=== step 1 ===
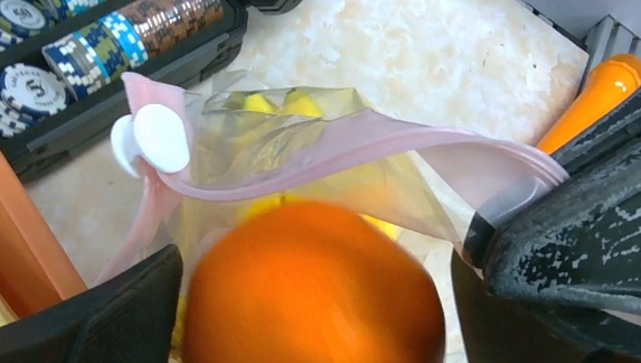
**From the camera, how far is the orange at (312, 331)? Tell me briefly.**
10.7 cm from the camera.

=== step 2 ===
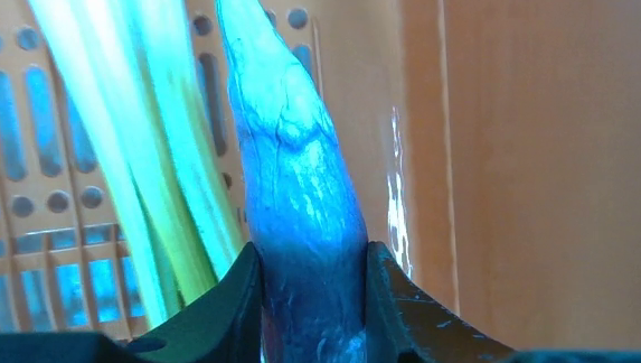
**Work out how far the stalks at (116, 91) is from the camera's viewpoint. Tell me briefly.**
The stalks at (116, 91) sits about 19.7 cm away.

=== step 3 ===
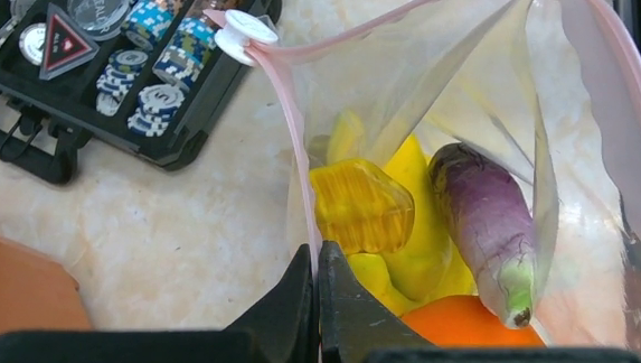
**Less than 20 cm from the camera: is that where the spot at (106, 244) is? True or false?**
false

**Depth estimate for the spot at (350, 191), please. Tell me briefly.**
Around 20.8 cm.

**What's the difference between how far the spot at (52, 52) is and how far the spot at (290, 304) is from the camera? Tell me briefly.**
Something like 36.4 cm.

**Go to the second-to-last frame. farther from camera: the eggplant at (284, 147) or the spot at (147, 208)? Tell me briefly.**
I think the spot at (147, 208).

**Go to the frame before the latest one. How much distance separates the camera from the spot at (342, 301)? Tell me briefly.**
The depth is 12.4 cm.

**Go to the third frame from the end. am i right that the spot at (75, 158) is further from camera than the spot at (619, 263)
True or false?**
true

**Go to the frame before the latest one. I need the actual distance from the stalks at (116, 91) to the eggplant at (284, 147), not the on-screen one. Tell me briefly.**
Roughly 11.0 cm in a straight line.

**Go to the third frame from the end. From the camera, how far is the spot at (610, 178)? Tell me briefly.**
Close to 8.0 cm.

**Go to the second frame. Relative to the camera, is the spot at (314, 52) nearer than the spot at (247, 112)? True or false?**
false

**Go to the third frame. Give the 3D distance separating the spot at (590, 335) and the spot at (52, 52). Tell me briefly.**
Estimated: 52.3 cm.

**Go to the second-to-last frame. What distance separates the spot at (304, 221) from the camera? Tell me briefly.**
Around 12.1 cm.

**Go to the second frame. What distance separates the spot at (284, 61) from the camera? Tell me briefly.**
About 12.2 cm from the camera.

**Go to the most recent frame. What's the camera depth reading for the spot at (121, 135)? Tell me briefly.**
It's 41.2 cm away.

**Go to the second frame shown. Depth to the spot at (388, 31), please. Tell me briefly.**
Close to 25.2 cm.

